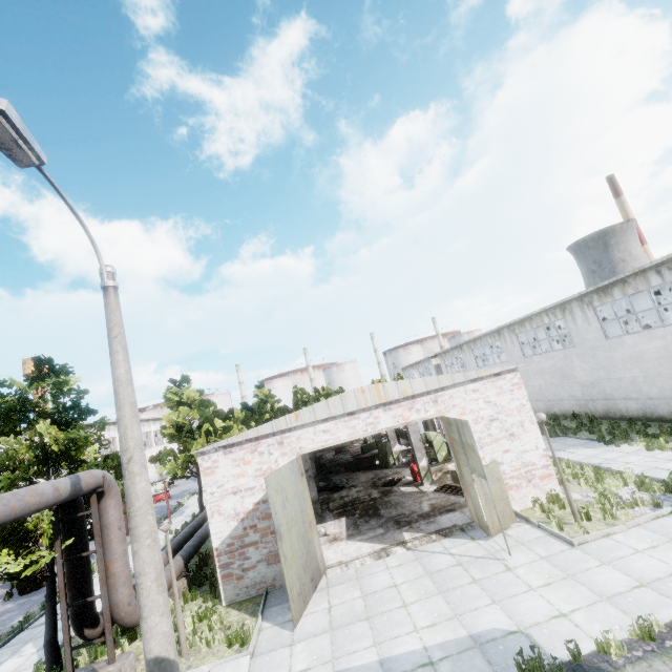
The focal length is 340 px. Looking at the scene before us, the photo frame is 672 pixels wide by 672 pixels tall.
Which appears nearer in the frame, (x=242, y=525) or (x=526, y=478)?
(x=242, y=525)

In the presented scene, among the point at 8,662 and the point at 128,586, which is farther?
the point at 8,662

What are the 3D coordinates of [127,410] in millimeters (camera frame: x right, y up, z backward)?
(-3550, -1261, -5723)

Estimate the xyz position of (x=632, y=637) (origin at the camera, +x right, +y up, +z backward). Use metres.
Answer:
(5.48, -5.57, -6.20)

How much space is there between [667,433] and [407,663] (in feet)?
55.5

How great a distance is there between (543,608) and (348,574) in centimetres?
576

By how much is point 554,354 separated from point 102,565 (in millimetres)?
27523

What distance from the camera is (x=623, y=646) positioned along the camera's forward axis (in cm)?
611

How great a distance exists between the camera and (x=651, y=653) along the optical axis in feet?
19.1

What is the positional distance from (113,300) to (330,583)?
10.5 metres

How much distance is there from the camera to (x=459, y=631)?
7.43 m

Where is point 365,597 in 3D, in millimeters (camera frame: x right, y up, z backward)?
(847, -7413, -9508)

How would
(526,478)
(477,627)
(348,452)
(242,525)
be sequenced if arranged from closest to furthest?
(477,627) → (242,525) → (526,478) → (348,452)

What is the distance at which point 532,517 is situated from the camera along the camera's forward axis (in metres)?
11.6

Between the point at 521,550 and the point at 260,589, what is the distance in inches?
329

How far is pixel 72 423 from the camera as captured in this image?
40.5 ft

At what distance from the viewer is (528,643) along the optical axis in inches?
263

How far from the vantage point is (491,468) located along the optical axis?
37.5ft

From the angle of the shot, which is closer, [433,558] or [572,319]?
[433,558]

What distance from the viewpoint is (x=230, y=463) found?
1195cm

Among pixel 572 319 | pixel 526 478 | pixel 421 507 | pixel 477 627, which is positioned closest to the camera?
pixel 477 627

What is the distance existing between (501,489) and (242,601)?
9383 mm

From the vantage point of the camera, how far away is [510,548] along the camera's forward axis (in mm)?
10070
